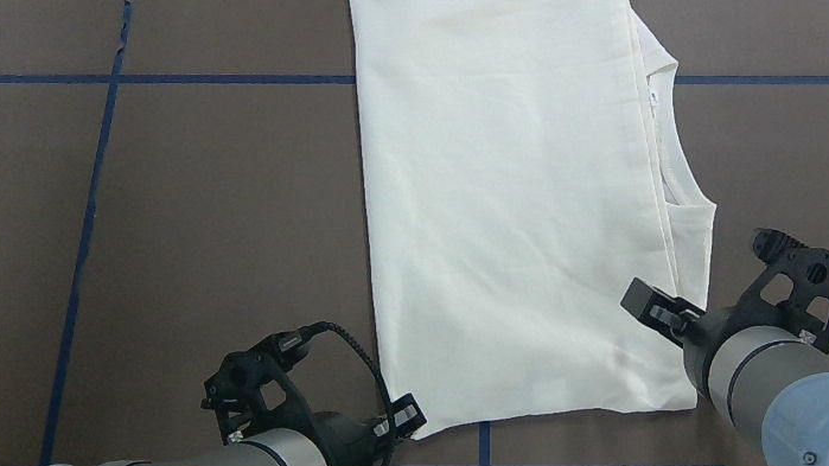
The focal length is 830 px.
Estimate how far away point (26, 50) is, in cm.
90.0
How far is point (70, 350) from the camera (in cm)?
79.2
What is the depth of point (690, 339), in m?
0.617
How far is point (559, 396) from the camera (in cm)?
76.6
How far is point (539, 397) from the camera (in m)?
0.765
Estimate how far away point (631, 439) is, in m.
0.766
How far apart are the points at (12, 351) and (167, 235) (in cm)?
17.5
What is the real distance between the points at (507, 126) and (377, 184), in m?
0.147
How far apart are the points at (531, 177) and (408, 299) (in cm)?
17.7
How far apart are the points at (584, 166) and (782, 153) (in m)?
0.210
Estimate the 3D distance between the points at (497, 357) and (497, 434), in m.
0.070
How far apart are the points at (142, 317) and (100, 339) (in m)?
0.043
